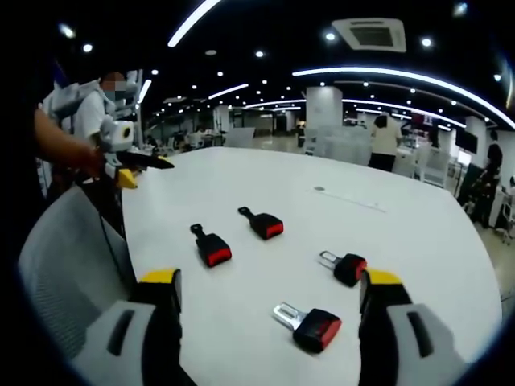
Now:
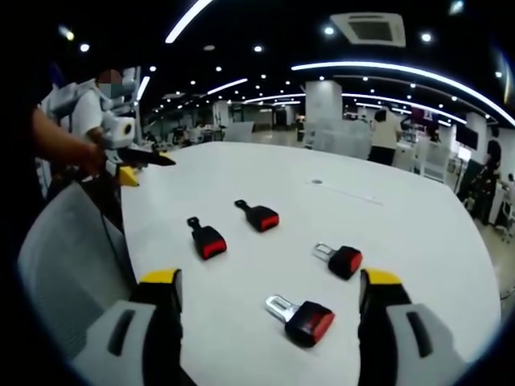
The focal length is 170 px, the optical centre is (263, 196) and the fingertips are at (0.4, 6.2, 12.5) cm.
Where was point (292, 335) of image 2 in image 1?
[300, 342]
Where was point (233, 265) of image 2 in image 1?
[238, 273]
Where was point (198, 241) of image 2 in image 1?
[202, 249]
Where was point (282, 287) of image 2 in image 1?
[287, 294]
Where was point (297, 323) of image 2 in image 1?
[305, 330]
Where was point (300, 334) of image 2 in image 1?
[309, 341]
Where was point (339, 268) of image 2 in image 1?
[345, 276]
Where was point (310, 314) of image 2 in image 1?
[318, 321]
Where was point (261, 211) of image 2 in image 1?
[265, 219]
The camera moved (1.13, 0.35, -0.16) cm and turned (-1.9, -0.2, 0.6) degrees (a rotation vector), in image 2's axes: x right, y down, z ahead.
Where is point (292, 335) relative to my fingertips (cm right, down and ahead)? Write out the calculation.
Match in image 1: (300, 342)
Lens distortion: too large to triangulate
Depth ≈ 14.5 cm
Right of the camera ≈ 3.3 cm
Down from the camera ≈ 16.0 cm
From the fingertips = (right, down, depth) - fingertips = (3.3, 16.0, 14.5) - (0.4, 6.2, 12.5) = (2.9, 9.8, 2.0) cm
Is that point where the fingertips would close? no
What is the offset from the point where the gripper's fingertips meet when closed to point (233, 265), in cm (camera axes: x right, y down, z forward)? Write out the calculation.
Match in image 1: (238, 273)
Lens distortion: small
Corrected for the turn = (238, 273) rotated by (1.9, 0.2, -0.6) degrees = (240, 267)
Disparity in x = 240 - 233 = 7 px, too small to triangulate
Depth ≈ 26.5 cm
Right of the camera ≈ -5.0 cm
Down from the camera ≈ 11.5 cm
From the fingertips = (right, down, depth) - fingertips = (-5.0, 11.5, 26.5) - (0.4, 6.2, 12.5) = (-5.4, 5.3, 14.0) cm
Is that point where the fingertips would close? no
